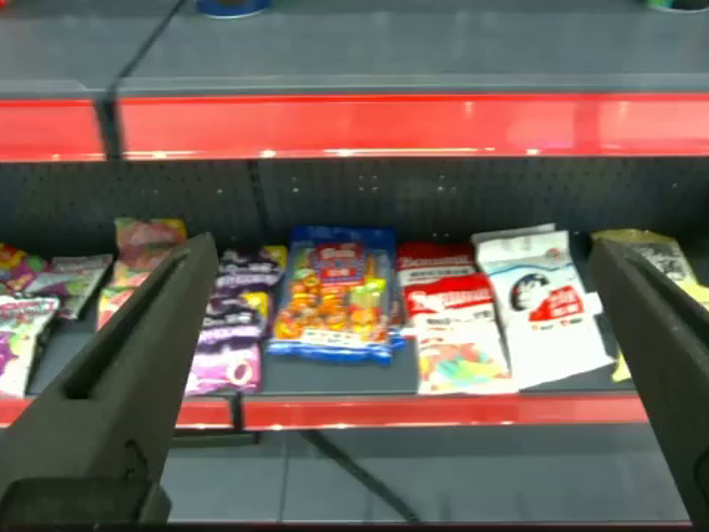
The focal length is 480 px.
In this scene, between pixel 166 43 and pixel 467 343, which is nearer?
pixel 166 43

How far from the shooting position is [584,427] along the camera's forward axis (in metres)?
0.96

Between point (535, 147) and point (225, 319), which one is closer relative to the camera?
point (535, 147)

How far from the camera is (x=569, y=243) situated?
30.77 inches

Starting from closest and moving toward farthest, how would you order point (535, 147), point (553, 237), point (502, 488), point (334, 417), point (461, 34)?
point (535, 147) < point (461, 34) < point (334, 417) < point (553, 237) < point (502, 488)

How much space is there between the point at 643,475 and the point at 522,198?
1.998 feet

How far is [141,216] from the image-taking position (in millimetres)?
782

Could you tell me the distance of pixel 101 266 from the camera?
77.0 centimetres

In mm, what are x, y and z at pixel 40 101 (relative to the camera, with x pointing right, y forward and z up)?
(-206, 324, 108)

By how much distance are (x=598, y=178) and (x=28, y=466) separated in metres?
0.79

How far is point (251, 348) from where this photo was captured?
640 mm

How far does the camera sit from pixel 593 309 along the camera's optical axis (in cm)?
65.7

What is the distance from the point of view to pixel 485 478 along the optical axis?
90.8 centimetres

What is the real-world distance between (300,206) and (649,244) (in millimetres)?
556

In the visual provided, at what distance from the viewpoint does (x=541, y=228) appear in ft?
2.41

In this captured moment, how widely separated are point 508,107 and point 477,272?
0.41 meters

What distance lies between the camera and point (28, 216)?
785 millimetres

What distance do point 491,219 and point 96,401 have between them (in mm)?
747

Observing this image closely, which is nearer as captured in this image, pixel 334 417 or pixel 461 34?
pixel 461 34

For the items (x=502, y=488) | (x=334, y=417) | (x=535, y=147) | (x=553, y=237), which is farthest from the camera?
(x=502, y=488)

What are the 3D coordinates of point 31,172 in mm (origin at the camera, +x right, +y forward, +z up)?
(-479, 732, 139)

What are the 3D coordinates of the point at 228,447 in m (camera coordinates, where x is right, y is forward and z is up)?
(-0.248, 0.953, -0.358)

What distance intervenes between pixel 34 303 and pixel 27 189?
0.18m
